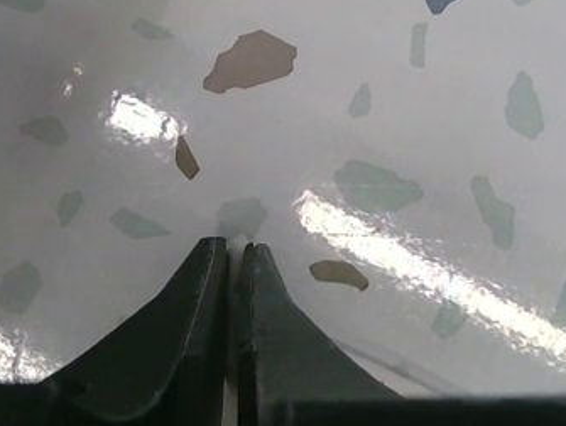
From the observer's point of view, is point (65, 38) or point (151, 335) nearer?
point (151, 335)

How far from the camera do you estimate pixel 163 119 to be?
15.3 centimetres

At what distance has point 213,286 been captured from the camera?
0.12 m

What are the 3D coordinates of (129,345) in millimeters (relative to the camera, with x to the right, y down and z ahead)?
(-21, 17, 89)

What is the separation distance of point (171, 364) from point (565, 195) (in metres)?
0.11

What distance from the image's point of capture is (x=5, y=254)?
0.15 meters

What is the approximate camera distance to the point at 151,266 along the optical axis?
155 millimetres

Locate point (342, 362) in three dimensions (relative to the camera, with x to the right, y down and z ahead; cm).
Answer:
(0.7, 1.8, 8.4)

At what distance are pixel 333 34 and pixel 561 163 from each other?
63 mm

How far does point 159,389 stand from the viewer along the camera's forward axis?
7.3 centimetres

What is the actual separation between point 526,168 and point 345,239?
0.05 m

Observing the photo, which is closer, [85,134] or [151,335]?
[151,335]

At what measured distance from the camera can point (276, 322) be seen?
9.8 cm

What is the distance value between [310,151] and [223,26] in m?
0.04

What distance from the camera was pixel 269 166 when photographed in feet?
0.51

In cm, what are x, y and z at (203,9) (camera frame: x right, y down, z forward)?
(-1.9, -4.8, 15.2)

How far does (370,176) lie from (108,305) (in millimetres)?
68

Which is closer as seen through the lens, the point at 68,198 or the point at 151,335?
the point at 151,335

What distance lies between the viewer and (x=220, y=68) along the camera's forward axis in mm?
153

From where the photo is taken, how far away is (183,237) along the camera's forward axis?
155 mm

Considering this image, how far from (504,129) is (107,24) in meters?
0.10
